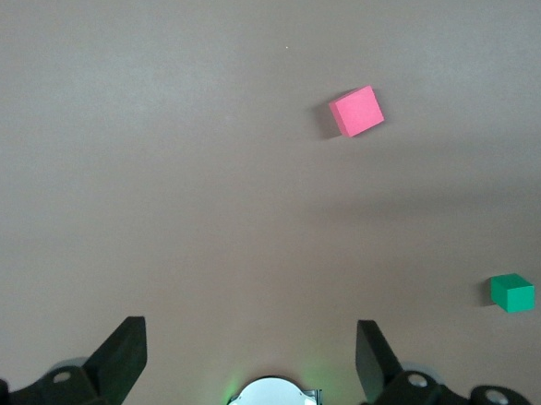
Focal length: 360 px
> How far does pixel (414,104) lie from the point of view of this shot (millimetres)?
606 mm.
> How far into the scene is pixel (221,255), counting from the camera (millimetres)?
671 mm.
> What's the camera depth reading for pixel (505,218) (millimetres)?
657 mm.
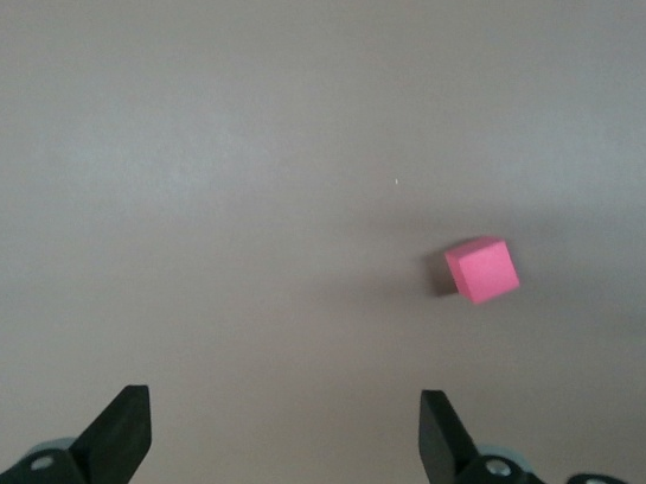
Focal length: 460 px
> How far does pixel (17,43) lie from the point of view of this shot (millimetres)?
576 mm.
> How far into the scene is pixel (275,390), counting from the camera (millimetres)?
631 mm.
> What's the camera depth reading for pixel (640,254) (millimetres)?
615 mm.
